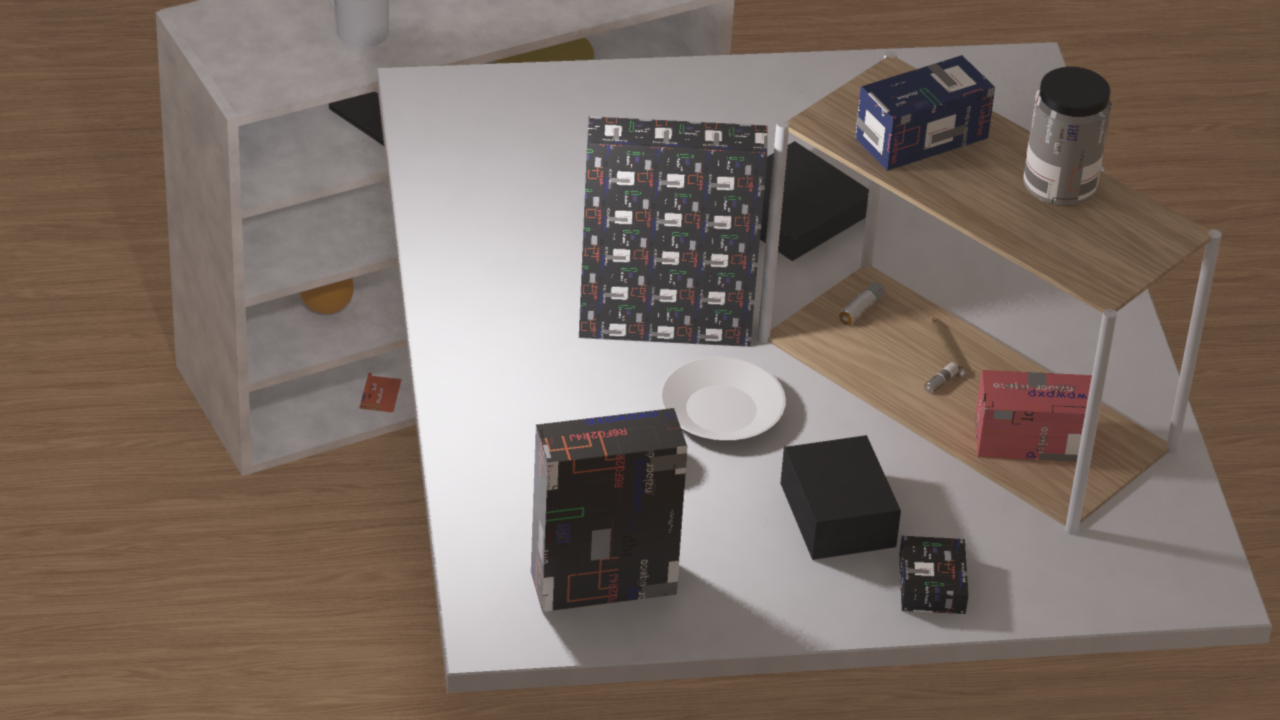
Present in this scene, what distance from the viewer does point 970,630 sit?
146.75 inches

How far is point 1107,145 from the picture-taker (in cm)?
595.9

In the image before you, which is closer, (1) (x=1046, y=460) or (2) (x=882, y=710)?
(1) (x=1046, y=460)

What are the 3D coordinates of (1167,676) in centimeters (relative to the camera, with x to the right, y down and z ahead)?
(76.8, 46.1, 500.0)

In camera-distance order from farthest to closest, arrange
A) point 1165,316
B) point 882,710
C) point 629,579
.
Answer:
point 1165,316 → point 882,710 → point 629,579

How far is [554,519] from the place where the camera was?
3.63 metres

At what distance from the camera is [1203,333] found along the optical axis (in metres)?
5.59

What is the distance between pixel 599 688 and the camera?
4931mm

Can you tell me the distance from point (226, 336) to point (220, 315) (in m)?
0.03

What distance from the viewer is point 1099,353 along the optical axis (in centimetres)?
367.4

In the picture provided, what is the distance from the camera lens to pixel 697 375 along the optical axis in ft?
13.14

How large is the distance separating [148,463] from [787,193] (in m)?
1.42

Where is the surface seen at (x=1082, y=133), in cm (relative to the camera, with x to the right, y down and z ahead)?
(47.7, -24.4, 370.5)

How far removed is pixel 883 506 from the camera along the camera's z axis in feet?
12.42

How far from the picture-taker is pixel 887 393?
4005 millimetres

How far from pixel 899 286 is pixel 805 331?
148mm

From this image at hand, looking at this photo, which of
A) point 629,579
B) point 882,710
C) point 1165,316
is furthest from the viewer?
point 1165,316

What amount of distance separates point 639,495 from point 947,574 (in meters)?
0.37

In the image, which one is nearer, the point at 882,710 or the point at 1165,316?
the point at 882,710

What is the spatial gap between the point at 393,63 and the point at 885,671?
44.43 inches

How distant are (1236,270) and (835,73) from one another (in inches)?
57.10

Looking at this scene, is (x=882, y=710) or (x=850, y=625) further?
(x=882, y=710)

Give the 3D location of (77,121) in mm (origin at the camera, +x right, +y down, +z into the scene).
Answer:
(-963, -408, 5878)
